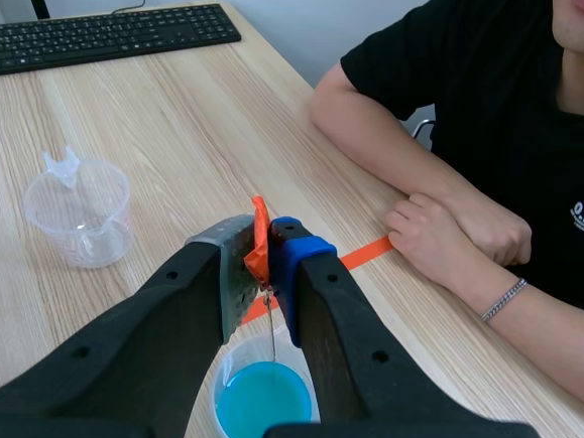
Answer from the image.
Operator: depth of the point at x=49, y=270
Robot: The camera is 0.422 metres from the point at x=49, y=270.
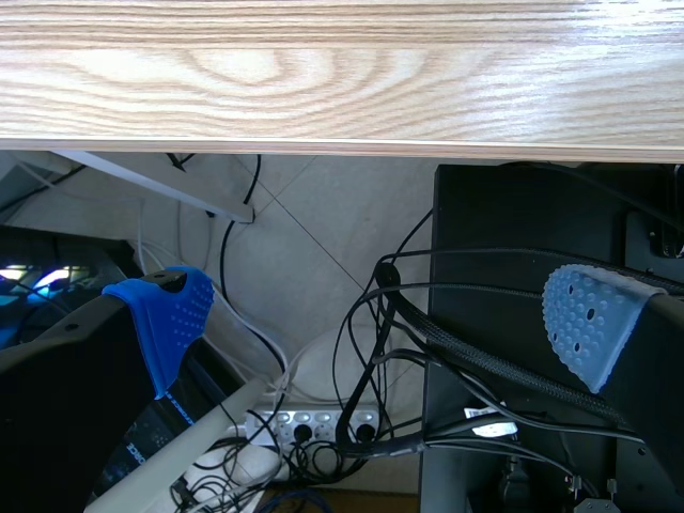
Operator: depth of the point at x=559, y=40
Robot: The camera is 0.147 metres from the point at x=559, y=40.
